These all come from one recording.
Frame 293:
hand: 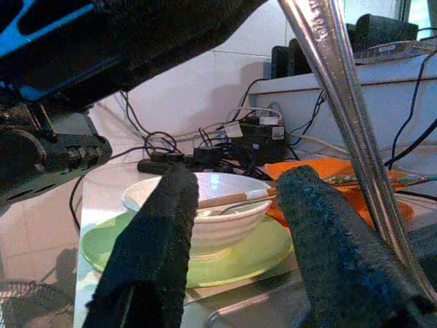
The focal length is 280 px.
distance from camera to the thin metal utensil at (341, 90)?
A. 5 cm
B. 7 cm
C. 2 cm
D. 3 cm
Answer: B
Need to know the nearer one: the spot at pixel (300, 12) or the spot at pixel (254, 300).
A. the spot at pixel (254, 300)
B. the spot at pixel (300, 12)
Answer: B
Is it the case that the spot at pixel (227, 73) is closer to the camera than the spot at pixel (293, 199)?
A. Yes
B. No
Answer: B
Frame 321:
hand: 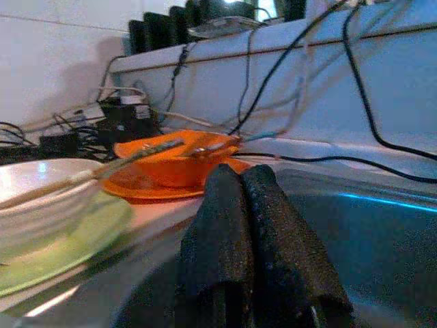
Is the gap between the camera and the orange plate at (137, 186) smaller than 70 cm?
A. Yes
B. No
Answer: A
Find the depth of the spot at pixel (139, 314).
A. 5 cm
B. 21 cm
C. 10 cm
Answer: B
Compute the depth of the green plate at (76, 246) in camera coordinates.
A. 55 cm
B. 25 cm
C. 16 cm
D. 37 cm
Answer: B
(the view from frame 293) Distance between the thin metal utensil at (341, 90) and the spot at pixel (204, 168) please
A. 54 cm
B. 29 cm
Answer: A
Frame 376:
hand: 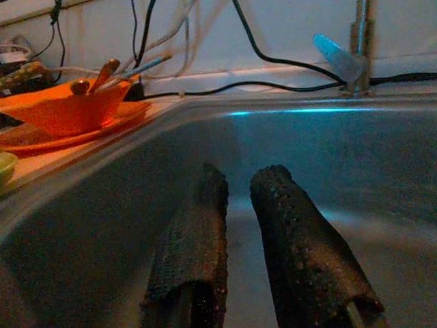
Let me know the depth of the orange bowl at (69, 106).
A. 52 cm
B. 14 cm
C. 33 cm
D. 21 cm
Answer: C
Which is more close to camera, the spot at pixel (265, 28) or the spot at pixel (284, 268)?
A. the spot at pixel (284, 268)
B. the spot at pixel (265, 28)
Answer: A
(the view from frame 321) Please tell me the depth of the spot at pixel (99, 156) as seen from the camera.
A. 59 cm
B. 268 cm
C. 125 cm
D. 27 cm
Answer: A
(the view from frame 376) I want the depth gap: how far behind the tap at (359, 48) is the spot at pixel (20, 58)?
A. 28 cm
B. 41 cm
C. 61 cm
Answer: A
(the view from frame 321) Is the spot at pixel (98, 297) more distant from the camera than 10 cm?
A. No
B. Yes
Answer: B
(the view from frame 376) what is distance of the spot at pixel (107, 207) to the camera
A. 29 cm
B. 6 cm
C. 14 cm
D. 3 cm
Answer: A
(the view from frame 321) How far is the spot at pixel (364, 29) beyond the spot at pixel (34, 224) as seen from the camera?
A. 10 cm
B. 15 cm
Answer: B
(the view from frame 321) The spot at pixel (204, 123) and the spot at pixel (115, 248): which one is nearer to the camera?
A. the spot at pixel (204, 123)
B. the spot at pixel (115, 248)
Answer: B
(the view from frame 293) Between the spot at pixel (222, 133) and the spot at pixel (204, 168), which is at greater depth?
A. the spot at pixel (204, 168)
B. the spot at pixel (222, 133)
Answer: B
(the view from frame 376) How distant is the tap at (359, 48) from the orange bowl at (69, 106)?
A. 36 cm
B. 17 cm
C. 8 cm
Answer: A
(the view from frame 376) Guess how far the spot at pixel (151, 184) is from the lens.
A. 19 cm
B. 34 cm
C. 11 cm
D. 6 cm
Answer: B
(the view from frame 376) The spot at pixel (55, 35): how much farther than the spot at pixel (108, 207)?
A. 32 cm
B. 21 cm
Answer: A
